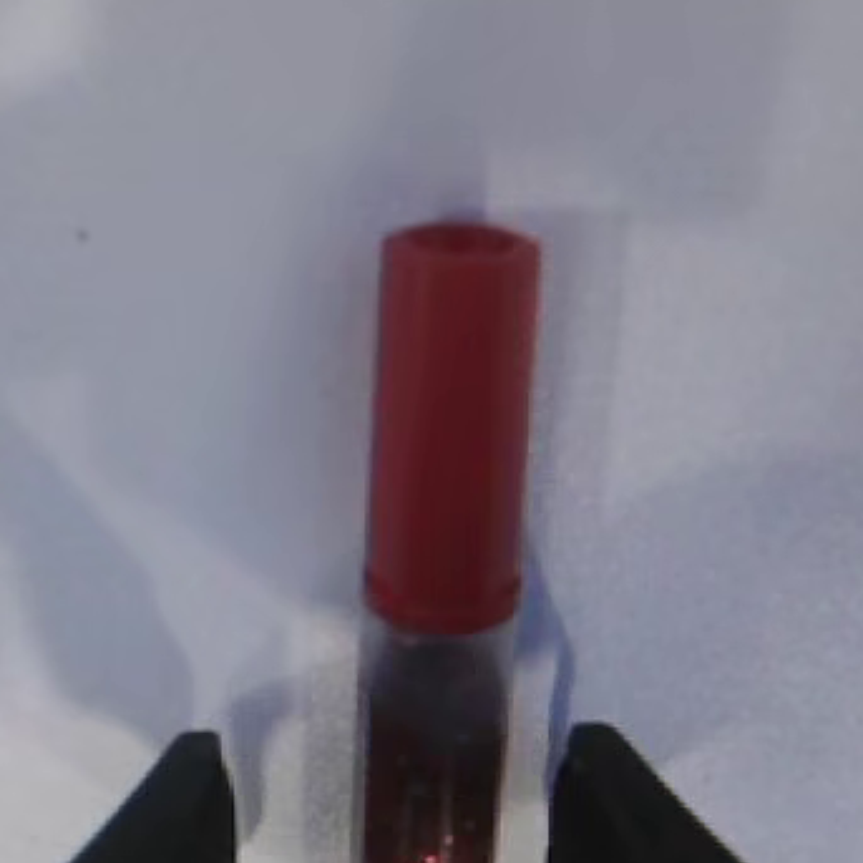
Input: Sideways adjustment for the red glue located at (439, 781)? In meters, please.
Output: right by 0.005
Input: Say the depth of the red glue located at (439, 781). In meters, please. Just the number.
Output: 0.110
